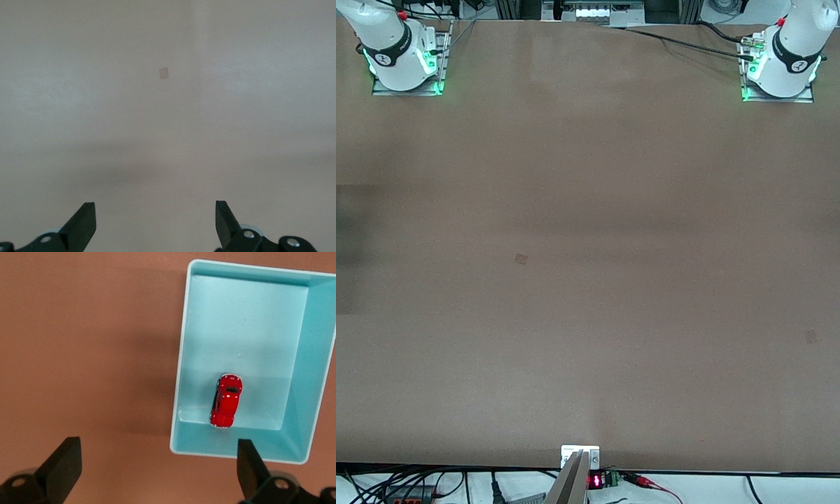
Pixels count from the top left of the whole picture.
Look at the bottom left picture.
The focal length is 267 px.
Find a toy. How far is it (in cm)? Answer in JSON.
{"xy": [226, 400], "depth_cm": 49.6}
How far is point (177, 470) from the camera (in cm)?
57.1
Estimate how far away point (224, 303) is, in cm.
50.2
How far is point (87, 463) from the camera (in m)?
0.57
